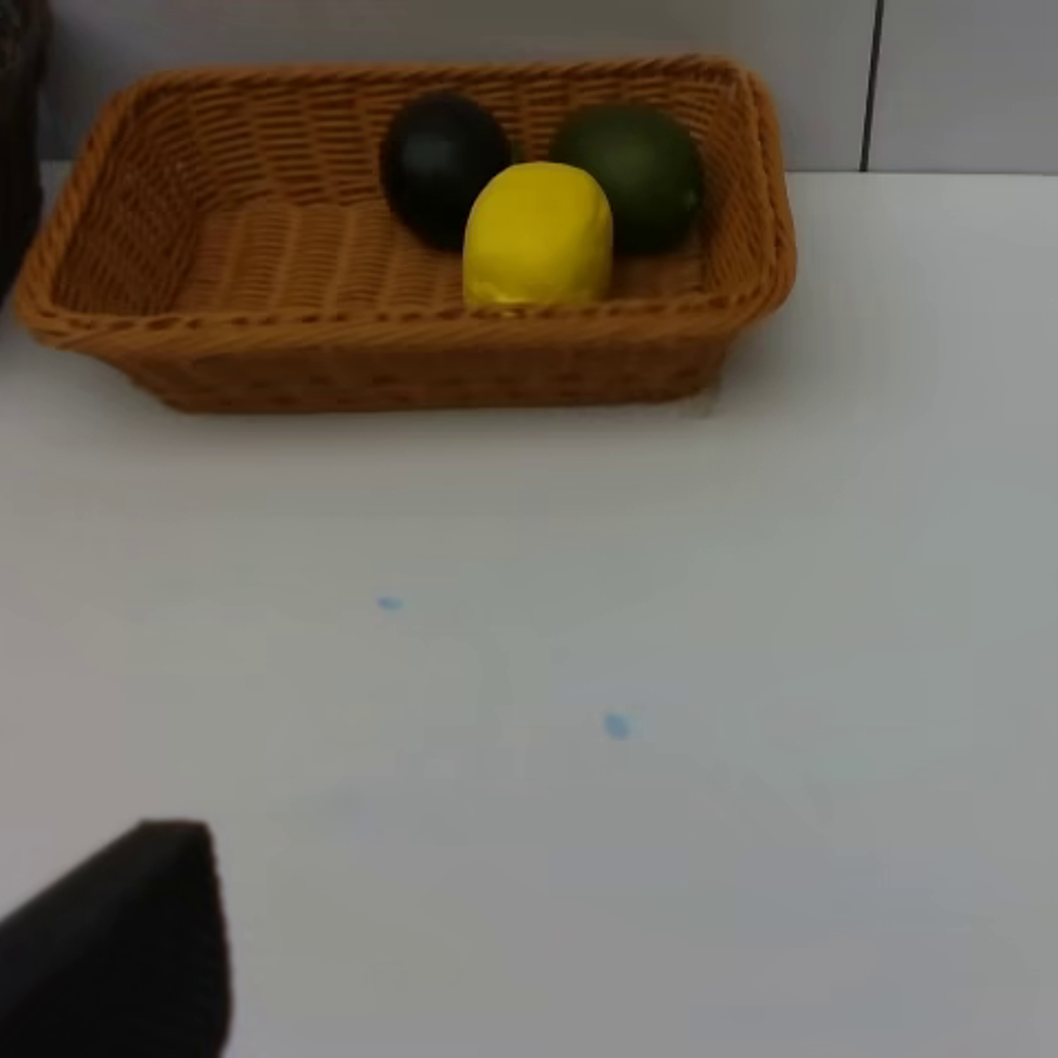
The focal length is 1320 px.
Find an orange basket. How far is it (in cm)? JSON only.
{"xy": [406, 364], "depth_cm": 50.5}
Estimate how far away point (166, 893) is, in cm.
10.7
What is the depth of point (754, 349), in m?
0.573
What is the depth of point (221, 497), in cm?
51.3
